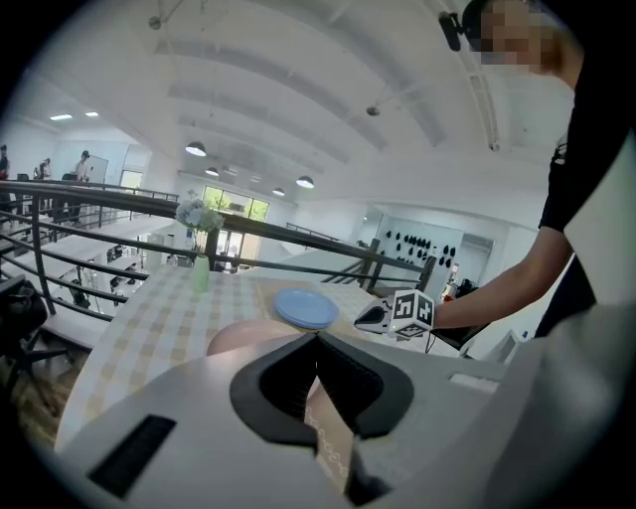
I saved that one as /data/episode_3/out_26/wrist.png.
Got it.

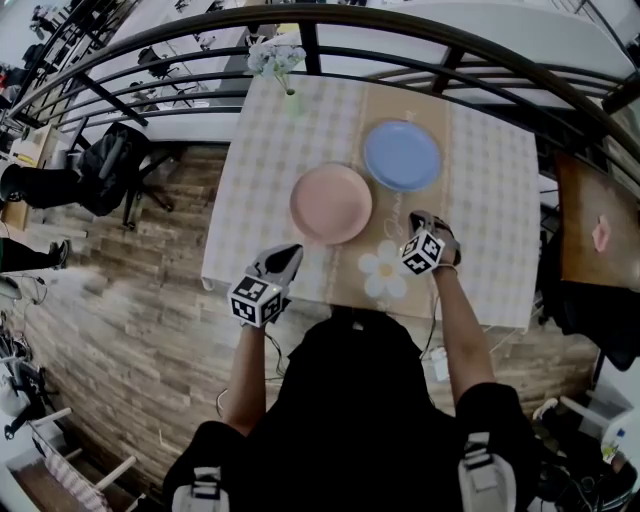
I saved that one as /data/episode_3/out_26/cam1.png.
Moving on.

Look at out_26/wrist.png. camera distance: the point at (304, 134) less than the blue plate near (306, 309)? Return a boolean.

false

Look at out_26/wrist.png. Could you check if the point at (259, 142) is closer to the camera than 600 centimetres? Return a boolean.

true

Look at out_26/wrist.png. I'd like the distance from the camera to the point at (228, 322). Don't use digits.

thirty-seven centimetres

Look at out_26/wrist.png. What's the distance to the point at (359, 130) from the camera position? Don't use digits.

two hundred seventy-nine centimetres

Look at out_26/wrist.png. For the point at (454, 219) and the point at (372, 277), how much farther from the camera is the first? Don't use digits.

one hundred fifty centimetres

